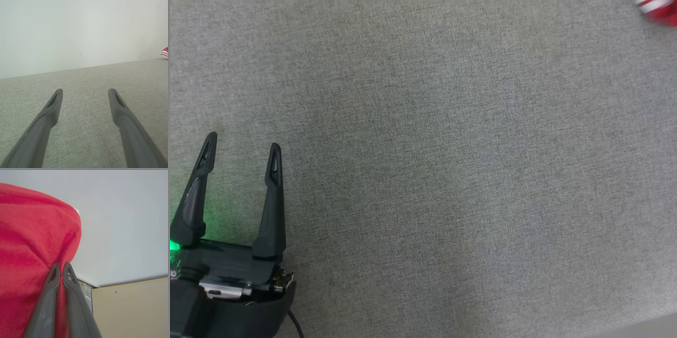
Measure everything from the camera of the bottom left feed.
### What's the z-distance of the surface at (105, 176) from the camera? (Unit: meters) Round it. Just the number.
0.29

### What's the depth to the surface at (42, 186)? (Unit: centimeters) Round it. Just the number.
30

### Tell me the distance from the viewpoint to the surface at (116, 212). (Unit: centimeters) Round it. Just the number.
37

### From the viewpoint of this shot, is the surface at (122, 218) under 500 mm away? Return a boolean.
True

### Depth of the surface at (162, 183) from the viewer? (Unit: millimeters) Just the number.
307

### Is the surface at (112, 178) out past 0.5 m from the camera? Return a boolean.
False

